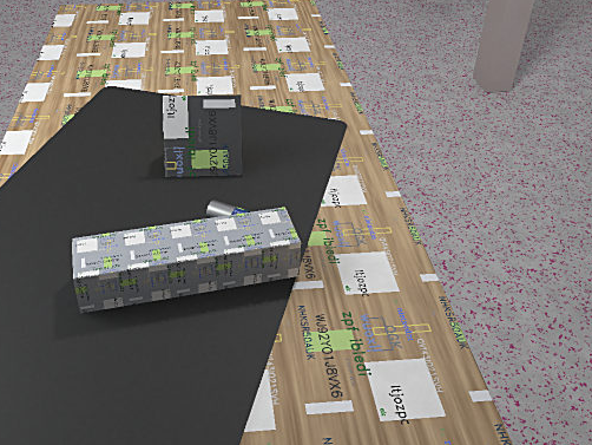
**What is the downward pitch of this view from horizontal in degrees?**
40 degrees

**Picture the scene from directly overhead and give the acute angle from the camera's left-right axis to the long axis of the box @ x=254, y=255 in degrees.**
16 degrees

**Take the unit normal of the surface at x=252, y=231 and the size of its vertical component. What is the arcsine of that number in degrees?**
90 degrees

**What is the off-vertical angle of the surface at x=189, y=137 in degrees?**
28 degrees

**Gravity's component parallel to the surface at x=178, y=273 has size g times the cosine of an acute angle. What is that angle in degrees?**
0 degrees

